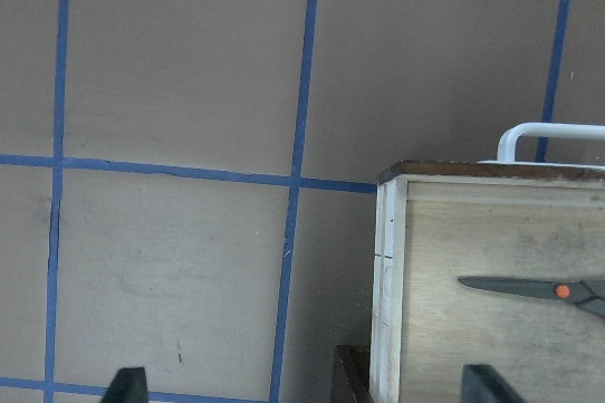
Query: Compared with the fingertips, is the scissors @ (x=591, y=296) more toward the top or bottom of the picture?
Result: Top.
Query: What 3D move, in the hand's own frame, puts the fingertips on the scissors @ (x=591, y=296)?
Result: 236 millimetres right; 52 millimetres down; 247 millimetres forward.
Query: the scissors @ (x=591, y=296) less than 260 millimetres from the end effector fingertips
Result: No.
